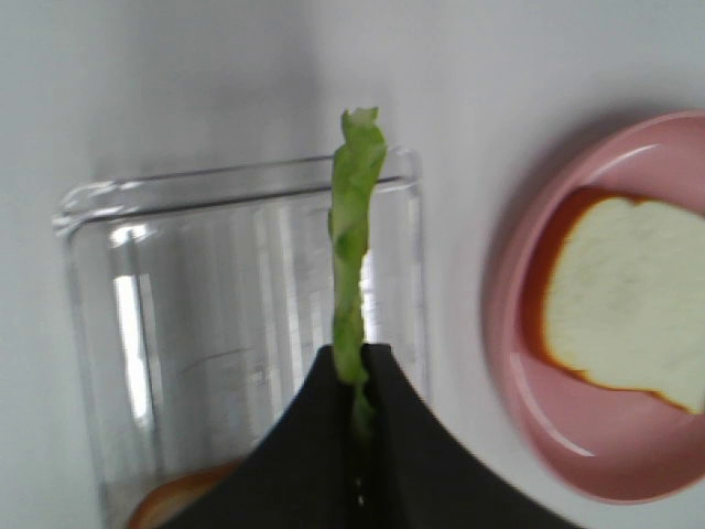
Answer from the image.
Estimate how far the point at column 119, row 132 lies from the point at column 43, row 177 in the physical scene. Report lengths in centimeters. Approximately 3.5 cm.
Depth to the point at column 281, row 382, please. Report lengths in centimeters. 26.3 cm from the camera.
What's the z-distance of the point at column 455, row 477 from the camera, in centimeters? Looks like 7.0 cm.
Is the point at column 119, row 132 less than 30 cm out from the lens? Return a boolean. true
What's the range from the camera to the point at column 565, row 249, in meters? I'd estimate 0.273 m.
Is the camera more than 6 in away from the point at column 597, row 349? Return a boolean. true
